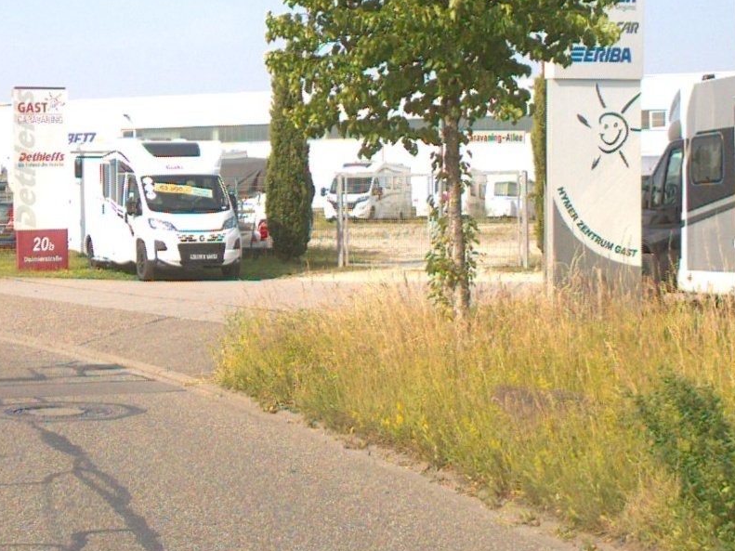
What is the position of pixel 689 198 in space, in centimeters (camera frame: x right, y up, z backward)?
(384, 90, -1867)

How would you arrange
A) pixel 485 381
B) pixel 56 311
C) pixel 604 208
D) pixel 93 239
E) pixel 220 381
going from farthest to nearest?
pixel 93 239, pixel 56 311, pixel 604 208, pixel 220 381, pixel 485 381

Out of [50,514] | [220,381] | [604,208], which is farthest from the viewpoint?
[604,208]

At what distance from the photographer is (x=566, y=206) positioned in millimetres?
17782

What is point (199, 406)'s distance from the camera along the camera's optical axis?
11999 millimetres

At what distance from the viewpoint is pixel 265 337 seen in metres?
12.9

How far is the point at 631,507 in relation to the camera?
23.7 ft

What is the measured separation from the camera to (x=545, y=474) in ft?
26.0

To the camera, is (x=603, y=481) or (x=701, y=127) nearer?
(x=603, y=481)

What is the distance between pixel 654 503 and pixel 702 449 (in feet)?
2.74

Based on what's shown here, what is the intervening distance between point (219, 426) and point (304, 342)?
1678 millimetres

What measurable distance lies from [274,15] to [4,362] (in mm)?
5564

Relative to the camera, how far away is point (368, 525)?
747 centimetres

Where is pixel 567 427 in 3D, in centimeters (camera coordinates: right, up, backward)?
(104, -77, -821)

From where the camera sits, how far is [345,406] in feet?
35.7

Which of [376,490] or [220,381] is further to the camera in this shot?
[220,381]

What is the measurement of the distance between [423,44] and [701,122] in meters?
8.17

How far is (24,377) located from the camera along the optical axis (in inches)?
559

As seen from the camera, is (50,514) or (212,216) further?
(212,216)

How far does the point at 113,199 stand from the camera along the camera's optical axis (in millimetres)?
31729

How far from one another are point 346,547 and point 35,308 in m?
17.0

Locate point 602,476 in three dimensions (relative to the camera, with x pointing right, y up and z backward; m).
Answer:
(1.11, -0.91, -7.41)

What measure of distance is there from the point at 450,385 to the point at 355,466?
879 millimetres
